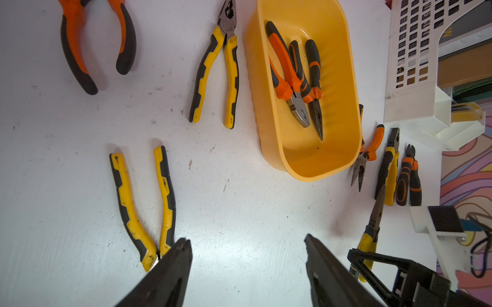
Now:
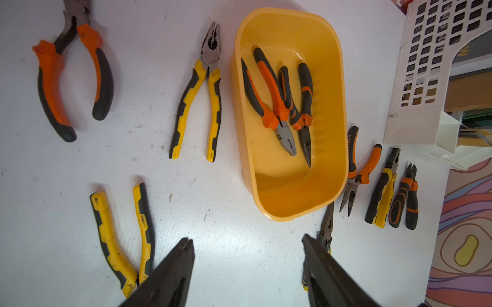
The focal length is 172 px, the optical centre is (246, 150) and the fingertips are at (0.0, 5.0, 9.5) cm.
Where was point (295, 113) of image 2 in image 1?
[306, 85]
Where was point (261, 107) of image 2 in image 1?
[276, 77]
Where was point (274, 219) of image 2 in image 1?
[299, 179]
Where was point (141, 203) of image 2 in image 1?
[162, 165]
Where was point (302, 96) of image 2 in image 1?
[310, 71]
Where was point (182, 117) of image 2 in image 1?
[203, 80]
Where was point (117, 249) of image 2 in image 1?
[137, 215]
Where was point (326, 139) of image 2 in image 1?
[336, 111]
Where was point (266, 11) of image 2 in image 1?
out of view
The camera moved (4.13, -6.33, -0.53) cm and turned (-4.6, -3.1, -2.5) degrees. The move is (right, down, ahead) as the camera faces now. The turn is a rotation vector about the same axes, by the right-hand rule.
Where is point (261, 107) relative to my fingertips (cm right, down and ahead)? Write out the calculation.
Match in image 1: (276, 77)
Lens distortion: small
With the camera's turn undone = (276, 77) rotated by (4.6, 3.1, 2.5) degrees = (291, 61)
Disparity in y = 61 − 107 = -46 px
Pixels from centre = 61 − 150 = -89 px
Depth = (focal length × move down − pixels from centre × move ahead) ÷ disparity = (172 × (-6.33) − (-89) × (-0.53)) ÷ (-46) = (-1088.76 − 47.17) ÷ (-46) = -1135.93 ÷ (-46) = 24.7 cm
Right of the camera ≈ 2.1 cm
Down from the camera ≈ -5.8 cm
From the fingertips = (right, down, depth) − fingertips = (2.1, -5.8, 24.7) − (0.0, 5.0, 9.5) = (2.1, -10.8, 15.2) cm
Would closing now pinch that exact spot? no
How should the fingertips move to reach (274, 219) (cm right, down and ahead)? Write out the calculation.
Match in image 1: (299, 179)
Lens distortion: small
With the camera's turn undone = (299, 179) rotated by (4.6, 3.1, 2.5) degrees = (308, 168)
Disparity in y = 168 − 219 = -51 px
Pixels from centre = 168 − 150 = 18 px
Depth = (focal length × move down − pixels from centre × move ahead) ÷ disparity = (172 × (-6.33) − 18 × (-0.53)) ÷ (-51) = (-1088.76 − (-9.54)) ÷ (-51) = -1079.22 ÷ (-51) = 21.2 cm
Right of the camera ≈ 3.4 cm
Down from the camera ≈ 7.9 cm
From the fingertips = (right, down, depth) − fingertips = (3.4, 7.9, 21.2) − (0.0, 5.0, 9.5) = (3.4, 2.9, 11.7) cm
Would closing now pinch that exact spot? no
